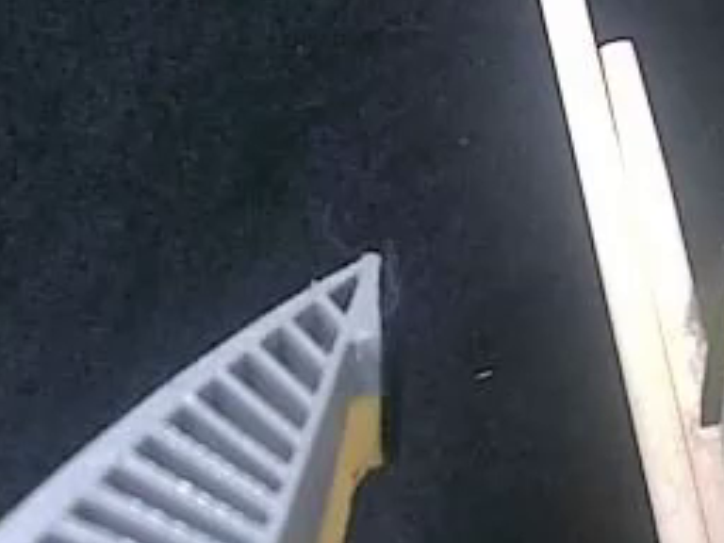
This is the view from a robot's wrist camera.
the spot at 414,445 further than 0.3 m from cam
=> Nope
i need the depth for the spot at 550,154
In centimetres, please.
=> Roughly 16.7 cm.
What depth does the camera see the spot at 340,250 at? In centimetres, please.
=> 16.8 cm from the camera.
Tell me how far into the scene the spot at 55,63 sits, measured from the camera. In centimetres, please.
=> About 17.4 cm from the camera.
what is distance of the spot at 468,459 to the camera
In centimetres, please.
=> Maybe 16.3 cm.
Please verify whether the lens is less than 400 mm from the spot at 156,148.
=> Yep
